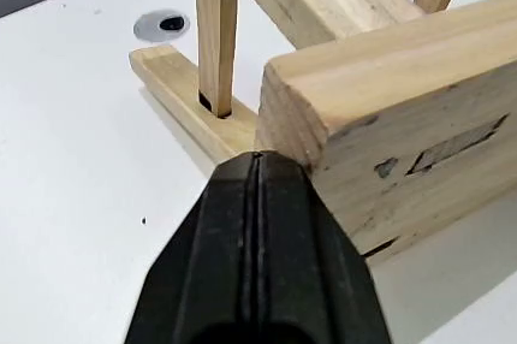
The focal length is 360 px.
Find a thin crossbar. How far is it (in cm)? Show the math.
Position in the image: (213, 25)
Edge pixels: (197, 26), (236, 24)
Span in the image = √((236 - 197)² + (26 - 24)²) = 39 px
True span ≈ 2.2 cm
Depth = focal length × true span / span in the image = 360 × 2.2 / 39 = 20.3 cm
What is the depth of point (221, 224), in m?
0.065
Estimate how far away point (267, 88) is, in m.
0.085
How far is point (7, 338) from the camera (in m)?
0.198
